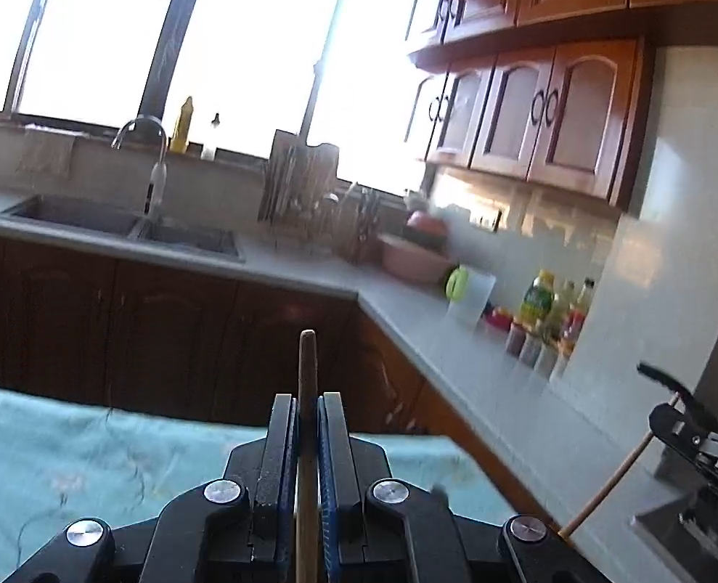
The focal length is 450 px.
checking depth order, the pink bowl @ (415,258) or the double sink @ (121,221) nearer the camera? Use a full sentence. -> In the depth comparison of the pink bowl @ (415,258) and the double sink @ (121,221), the closer one is the double sink.
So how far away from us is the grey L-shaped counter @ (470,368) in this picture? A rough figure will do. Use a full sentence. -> The distance from the camera to the grey L-shaped counter @ (470,368) comes out to 99cm.
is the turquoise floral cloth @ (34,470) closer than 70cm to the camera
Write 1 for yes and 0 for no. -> 1
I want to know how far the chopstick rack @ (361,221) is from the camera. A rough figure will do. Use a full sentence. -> Seen from the camera, the chopstick rack @ (361,221) lies at a depth of 170cm.
